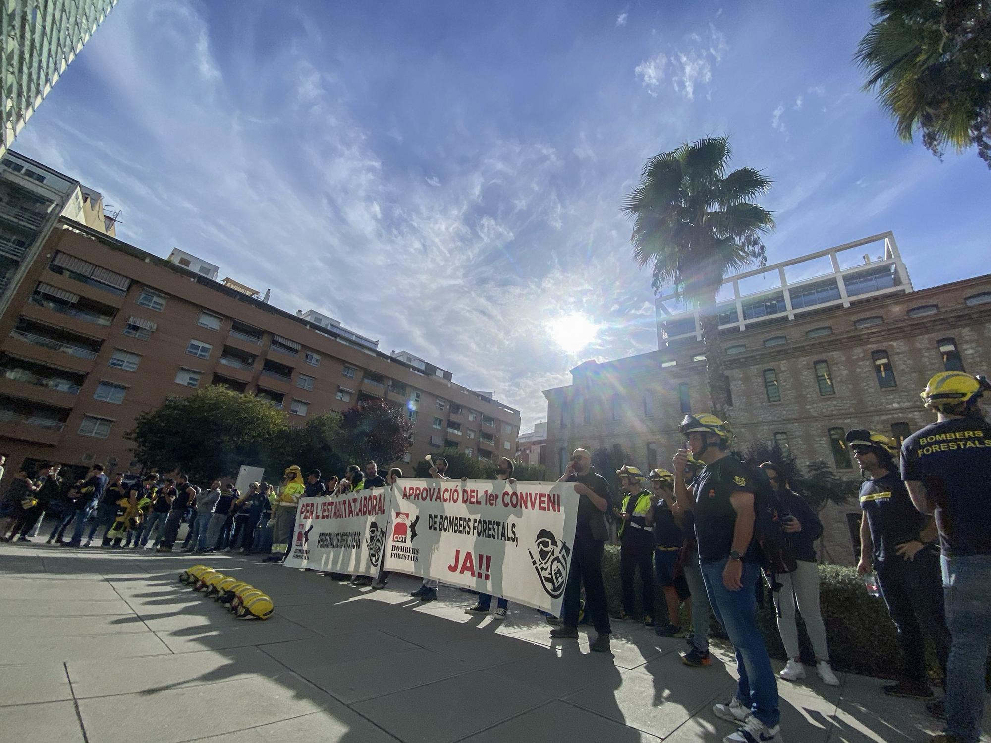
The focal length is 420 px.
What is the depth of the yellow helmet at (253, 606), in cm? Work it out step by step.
Edges: (237, 609), (274, 609)
True span ~ 38.1 cm
Apparent span = 274 - 237 = 37 px
Depth = focal length * true span / apparent span = 420 * 38.1 / 37 = 432.5 cm
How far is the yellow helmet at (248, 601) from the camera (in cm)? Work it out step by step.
Edges: (257, 589), (234, 613)
True span ~ 36.2 cm
Apparent span = sqrt((257 - 234)**2 + (613 - 589)**2) = 33 px
Depth = focal length * true span / apparent span = 420 * 36.2 / 33 = 460.7 cm
